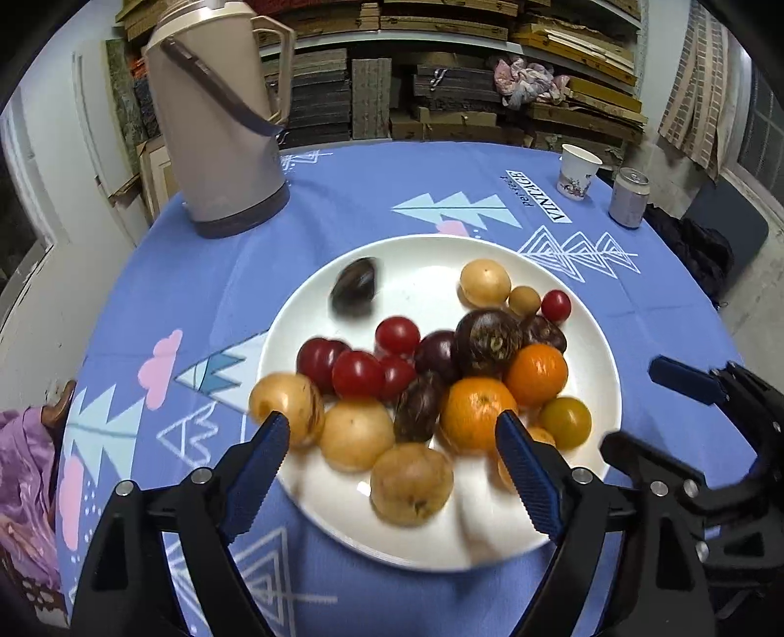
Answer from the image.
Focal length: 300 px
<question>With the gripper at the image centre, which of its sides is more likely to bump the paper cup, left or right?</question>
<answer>right</answer>
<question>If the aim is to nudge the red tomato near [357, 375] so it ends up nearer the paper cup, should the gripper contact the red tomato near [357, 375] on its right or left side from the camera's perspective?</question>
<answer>left</answer>
